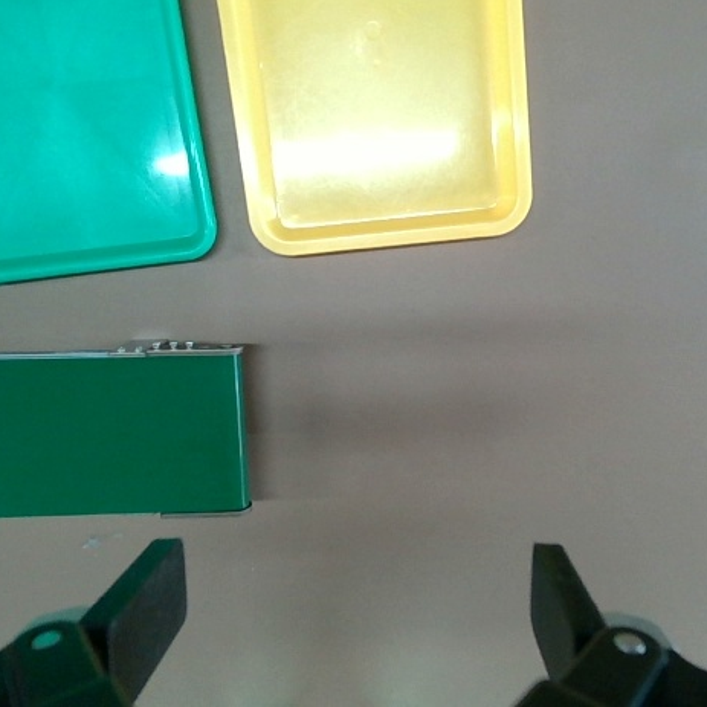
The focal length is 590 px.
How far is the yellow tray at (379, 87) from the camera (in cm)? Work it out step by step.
Real span ≈ 26.1 cm
Edges: (236, 115), (525, 99)
Span in pixels = sqrt((525 - 236)^2 + (115 - 99)^2) = 289 px
Distance = focal length * real span / span in pixels = 590 * 26.1 / 289 = 53.3 cm
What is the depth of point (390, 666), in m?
0.674
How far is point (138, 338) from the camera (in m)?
0.582
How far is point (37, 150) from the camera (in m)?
0.541
